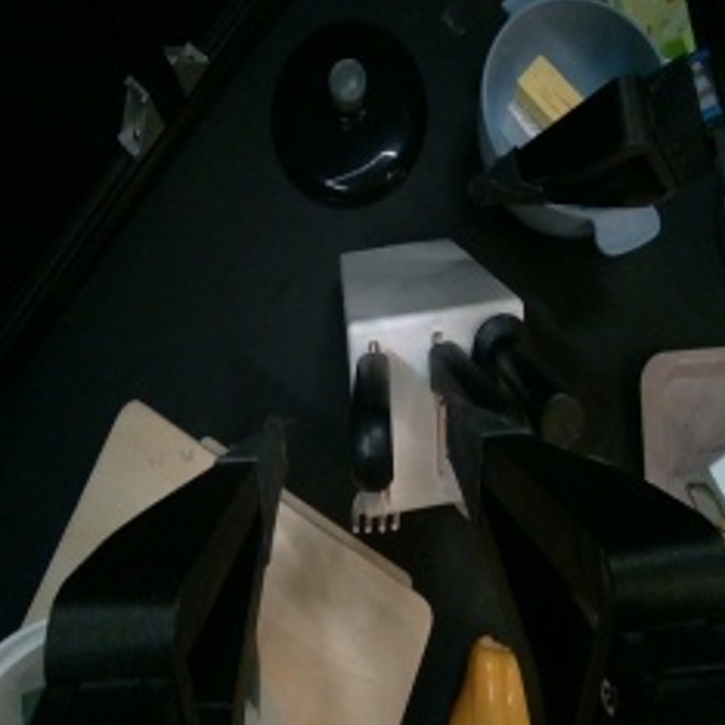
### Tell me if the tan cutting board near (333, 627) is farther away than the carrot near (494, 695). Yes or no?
no

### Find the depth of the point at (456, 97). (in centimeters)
It's roughly 36.0 cm from the lens.

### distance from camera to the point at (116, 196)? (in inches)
That's 13.3 in.

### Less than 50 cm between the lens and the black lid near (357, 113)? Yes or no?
yes

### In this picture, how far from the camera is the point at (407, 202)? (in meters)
Maybe 0.346 m.

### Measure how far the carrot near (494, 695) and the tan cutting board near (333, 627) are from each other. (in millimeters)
Around 114 mm.

